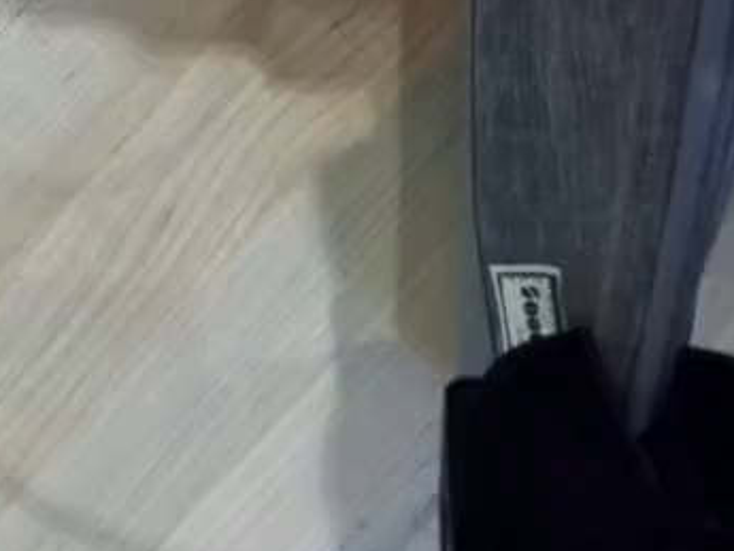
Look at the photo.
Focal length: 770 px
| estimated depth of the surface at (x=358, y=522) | 10 inches |
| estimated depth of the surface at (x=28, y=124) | 9 inches |
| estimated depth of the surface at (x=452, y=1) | 9 inches |
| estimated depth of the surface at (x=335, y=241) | 10 inches |
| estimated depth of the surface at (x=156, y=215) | 9 inches |
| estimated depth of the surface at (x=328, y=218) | 9 inches |
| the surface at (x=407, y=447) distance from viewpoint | 10 inches |
